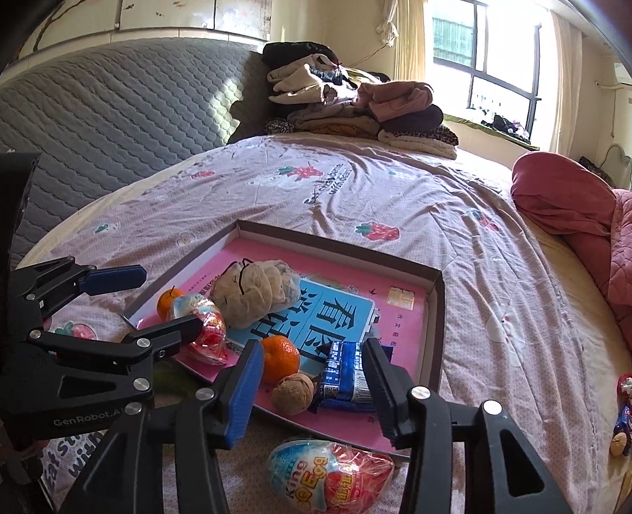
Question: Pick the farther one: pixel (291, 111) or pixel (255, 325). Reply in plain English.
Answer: My answer is pixel (291, 111).

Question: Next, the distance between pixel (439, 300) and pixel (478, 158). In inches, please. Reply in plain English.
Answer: Around 54.3in.

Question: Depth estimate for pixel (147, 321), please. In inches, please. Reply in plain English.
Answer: Its depth is about 9.1in.

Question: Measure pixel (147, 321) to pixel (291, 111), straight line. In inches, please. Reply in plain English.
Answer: Somewhere around 51.2in.

